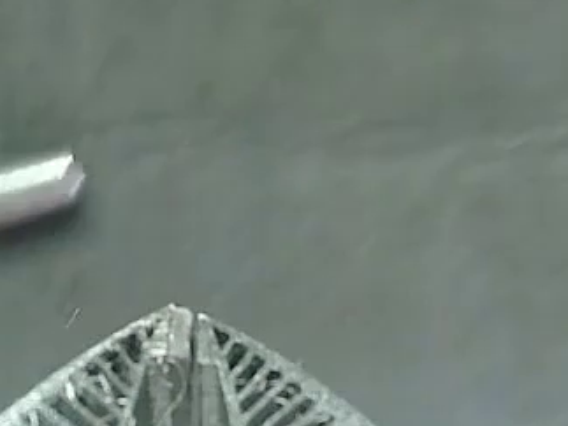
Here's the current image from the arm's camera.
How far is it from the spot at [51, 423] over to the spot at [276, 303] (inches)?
5.8 in
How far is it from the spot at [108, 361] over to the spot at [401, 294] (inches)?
5.8 in
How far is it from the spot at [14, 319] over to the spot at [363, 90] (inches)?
5.1 in
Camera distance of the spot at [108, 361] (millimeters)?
114 mm
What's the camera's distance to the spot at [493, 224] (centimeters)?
25.2 cm
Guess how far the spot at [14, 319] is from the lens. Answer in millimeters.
240 mm
